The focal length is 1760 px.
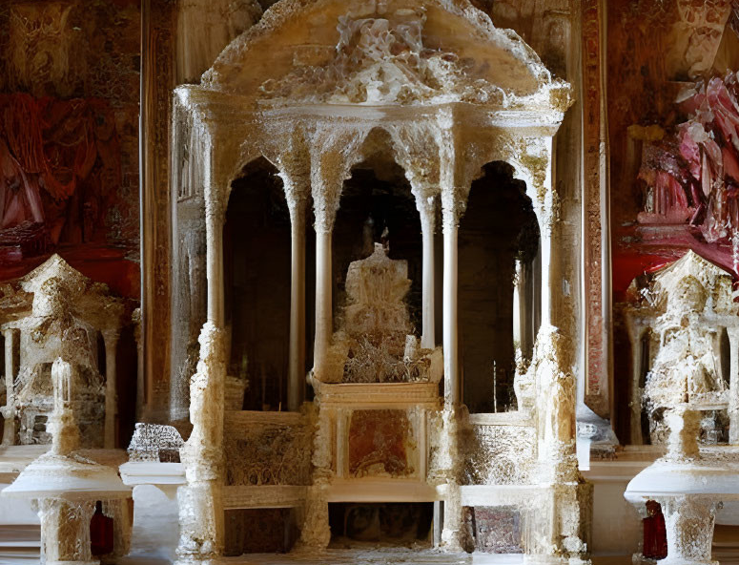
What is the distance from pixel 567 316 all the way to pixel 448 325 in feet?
5.53

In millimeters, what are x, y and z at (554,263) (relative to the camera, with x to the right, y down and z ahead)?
(1634, -169, 15819)

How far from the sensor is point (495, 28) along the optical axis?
52.0 feet

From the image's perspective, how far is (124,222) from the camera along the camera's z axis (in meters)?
16.4

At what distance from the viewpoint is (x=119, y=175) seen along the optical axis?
16.4 metres

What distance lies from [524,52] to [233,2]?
2.81 meters

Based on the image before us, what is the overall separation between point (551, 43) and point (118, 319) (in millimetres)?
4790

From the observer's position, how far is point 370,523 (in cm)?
1517

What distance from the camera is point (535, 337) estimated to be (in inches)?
649

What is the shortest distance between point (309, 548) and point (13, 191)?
4539 mm

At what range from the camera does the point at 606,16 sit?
54.5 feet

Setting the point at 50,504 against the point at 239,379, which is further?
the point at 239,379

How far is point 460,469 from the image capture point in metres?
14.6

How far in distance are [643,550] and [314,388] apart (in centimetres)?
299

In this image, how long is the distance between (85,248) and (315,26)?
118 inches

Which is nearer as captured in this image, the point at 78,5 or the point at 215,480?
the point at 215,480

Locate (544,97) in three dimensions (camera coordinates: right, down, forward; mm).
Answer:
(1535, -1619, 15554)

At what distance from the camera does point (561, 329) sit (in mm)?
16203

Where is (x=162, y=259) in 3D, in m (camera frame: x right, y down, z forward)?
(-1.92, -0.21, 16.27)

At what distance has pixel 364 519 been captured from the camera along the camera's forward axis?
15.2 m
